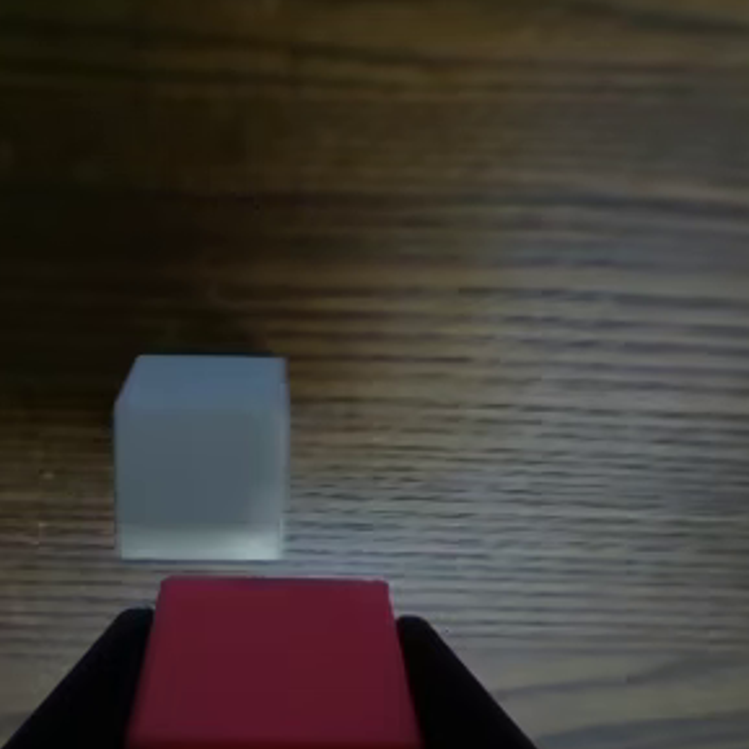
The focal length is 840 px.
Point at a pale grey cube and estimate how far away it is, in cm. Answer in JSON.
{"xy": [203, 413], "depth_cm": 12.1}
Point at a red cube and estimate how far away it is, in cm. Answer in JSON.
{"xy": [270, 716], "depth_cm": 7.2}
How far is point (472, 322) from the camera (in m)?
0.15
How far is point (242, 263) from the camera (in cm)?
14.5
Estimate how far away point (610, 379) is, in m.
0.15
